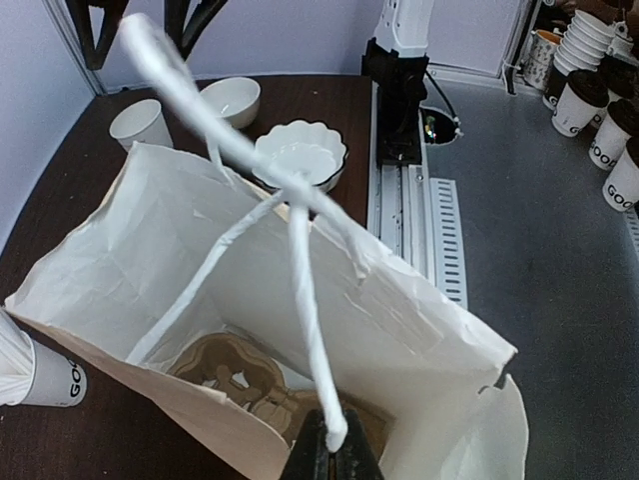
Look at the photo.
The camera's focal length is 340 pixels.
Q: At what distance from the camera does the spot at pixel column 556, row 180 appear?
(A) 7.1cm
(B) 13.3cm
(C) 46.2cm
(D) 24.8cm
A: (C) 46.2cm
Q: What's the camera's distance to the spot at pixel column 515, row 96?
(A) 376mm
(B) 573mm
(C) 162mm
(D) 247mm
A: (B) 573mm
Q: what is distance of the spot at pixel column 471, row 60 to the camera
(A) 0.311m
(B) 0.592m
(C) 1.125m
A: (B) 0.592m
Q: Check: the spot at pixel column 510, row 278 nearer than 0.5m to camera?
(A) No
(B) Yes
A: (B) Yes
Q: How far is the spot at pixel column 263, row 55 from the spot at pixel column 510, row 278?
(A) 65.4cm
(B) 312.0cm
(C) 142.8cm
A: (A) 65.4cm
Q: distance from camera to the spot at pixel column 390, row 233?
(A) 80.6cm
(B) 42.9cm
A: (B) 42.9cm
